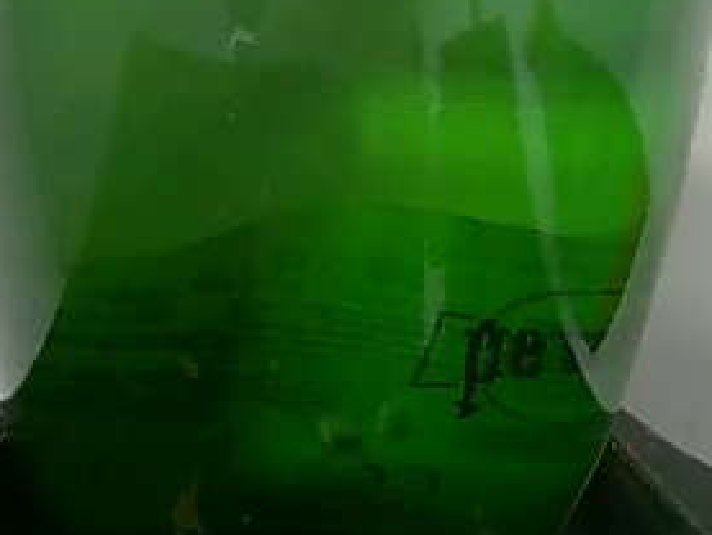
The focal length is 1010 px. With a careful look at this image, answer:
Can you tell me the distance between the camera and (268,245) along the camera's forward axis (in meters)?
0.084

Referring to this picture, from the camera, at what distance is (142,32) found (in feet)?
0.264

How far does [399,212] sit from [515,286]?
0.012m

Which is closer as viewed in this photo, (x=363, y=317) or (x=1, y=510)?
(x=363, y=317)

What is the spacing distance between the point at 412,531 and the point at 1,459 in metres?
0.045

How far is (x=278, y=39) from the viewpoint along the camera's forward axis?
3.09 inches

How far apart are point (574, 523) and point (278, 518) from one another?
42mm

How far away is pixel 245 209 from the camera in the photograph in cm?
8.3

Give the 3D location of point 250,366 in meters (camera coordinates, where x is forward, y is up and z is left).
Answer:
(0.087, -0.009, 0.009)

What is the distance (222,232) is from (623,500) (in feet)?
0.157

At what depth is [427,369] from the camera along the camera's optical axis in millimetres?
87

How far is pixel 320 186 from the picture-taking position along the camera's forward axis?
8.2cm

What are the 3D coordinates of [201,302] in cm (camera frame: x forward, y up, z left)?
(8.6, -0.3, 1.3)

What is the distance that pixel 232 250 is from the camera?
3.34 inches

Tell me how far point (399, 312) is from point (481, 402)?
12 mm

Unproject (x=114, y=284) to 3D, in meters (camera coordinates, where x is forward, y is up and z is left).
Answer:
(0.087, -0.001, 0.021)

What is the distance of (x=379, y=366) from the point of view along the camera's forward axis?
0.285 feet

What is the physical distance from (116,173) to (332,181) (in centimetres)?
1.8

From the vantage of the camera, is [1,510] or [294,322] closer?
[294,322]

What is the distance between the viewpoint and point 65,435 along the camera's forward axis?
0.310 ft
